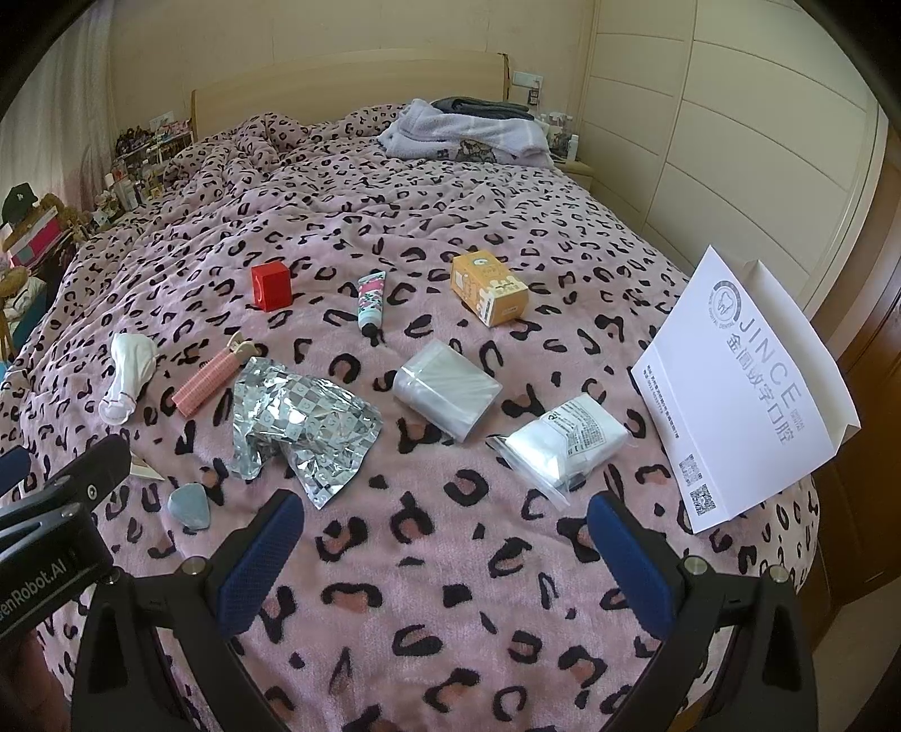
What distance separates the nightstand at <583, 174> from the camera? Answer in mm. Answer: About 1397 mm.
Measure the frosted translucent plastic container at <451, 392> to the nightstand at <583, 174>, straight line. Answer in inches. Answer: Roughly 66.8 in.
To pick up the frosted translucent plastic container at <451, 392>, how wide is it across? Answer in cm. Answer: About 7.8 cm across.
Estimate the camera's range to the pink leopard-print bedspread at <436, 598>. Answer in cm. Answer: It's roughly 21.6 cm from the lens.
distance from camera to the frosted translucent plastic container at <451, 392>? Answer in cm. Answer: Approximately 29.4 cm.
